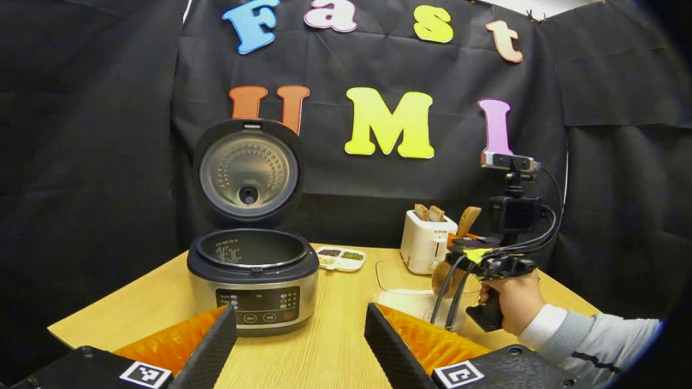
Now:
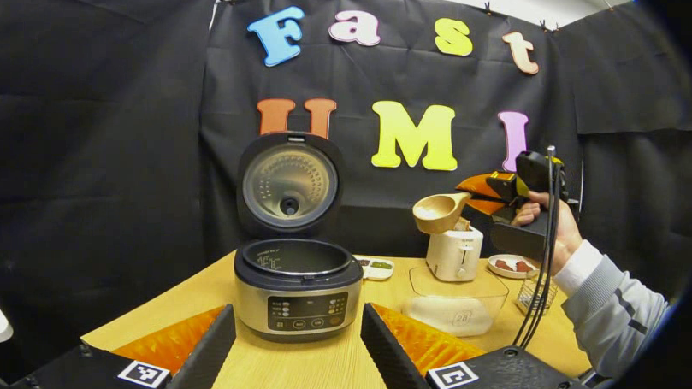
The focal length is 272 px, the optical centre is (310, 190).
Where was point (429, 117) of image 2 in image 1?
[406, 104]
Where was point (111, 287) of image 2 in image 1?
[87, 280]
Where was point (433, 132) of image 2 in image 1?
[409, 120]
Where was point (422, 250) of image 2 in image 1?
[396, 240]
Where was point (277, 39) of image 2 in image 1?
[251, 27]
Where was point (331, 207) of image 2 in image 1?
[292, 196]
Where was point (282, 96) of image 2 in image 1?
[255, 83]
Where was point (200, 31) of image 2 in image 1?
[175, 20]
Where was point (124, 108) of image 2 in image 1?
[96, 99]
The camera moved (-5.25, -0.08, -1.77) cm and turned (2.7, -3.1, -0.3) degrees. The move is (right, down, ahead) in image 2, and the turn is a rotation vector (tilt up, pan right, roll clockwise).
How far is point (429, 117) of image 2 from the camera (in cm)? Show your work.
Same point in image 1: (406, 104)
Lens distortion: too large to triangulate
Estimated depth ≈ 100.5 cm
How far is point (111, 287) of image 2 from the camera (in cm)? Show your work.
Same point in image 1: (87, 280)
Lens distortion: too large to triangulate
Estimated depth ≈ 69.3 cm
